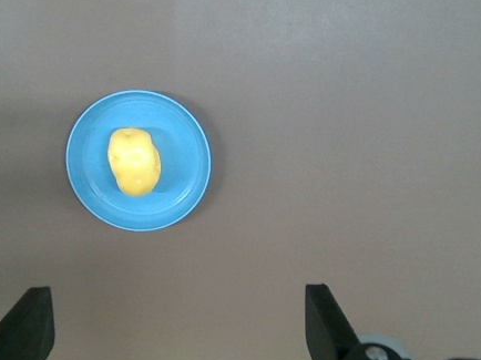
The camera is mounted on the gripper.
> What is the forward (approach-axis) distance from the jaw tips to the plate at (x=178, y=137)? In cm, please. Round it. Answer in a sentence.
The plate at (x=178, y=137) lies ahead of the gripper tips, along the gripper axis, by 43 centimeters.
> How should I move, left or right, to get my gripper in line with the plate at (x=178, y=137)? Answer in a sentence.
With respect to the fingers, the plate at (x=178, y=137) is located on the left.
